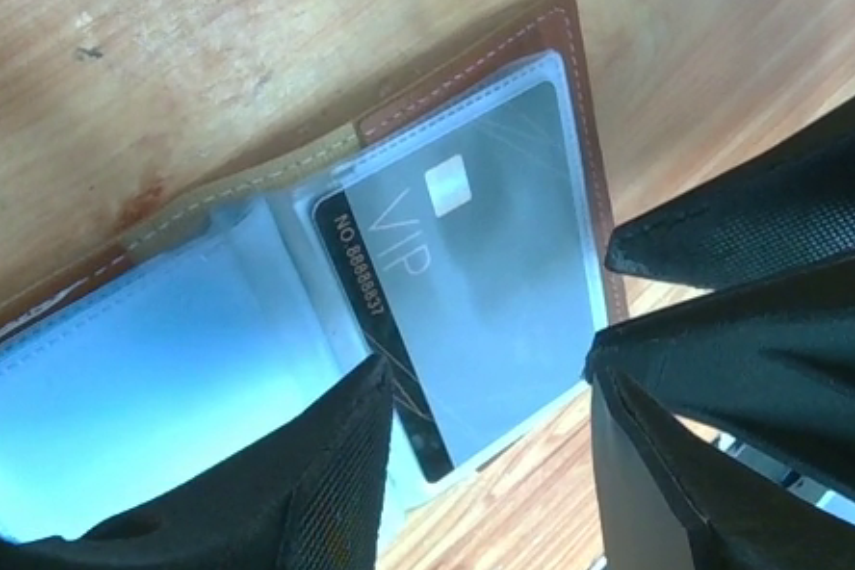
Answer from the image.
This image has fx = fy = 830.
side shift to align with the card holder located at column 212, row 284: Left by 4.6 centimeters.
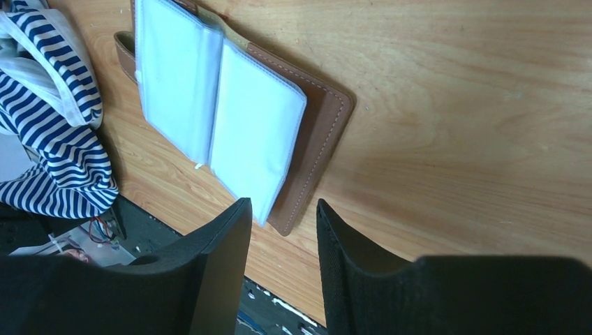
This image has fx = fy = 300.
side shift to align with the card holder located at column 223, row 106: Left by 3.4 centimeters.
